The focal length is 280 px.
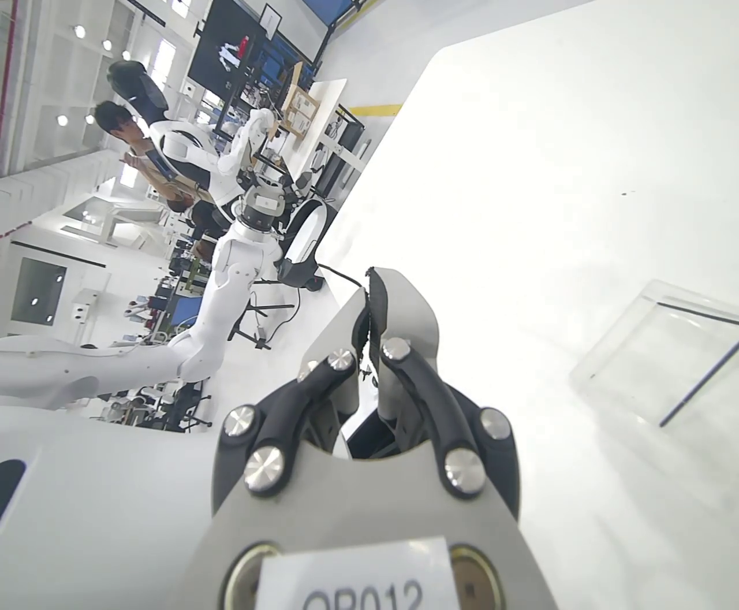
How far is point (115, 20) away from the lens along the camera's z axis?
375.2 centimetres

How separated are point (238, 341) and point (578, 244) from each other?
12.862 feet

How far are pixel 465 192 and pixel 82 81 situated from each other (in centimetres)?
660.4

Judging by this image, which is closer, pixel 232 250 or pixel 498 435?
pixel 498 435

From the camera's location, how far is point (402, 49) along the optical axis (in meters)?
2.262

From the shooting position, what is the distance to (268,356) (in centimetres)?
258.0

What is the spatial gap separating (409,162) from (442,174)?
0.118 m

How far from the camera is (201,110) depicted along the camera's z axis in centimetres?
431.4

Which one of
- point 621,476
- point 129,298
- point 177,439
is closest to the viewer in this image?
point 621,476

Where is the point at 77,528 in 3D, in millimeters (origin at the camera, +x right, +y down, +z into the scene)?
(-291, 234, 245)

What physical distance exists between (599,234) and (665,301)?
80mm

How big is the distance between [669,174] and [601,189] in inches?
1.82

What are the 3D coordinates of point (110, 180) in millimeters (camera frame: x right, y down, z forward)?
(-4634, -1915, 4479)

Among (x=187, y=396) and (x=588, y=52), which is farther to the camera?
(x=187, y=396)

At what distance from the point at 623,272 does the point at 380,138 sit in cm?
225.0

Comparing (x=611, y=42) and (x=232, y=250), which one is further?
(x=232, y=250)

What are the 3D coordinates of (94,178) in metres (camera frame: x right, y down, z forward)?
(-4.837, -1.922, 4.398)

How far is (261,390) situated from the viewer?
2.476 m

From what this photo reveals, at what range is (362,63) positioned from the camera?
294.4 centimetres

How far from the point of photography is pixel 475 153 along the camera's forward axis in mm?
410

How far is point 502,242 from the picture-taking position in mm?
329

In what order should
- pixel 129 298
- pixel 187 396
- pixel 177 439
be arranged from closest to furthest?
pixel 177 439 → pixel 187 396 → pixel 129 298

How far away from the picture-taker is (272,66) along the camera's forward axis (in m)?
3.984
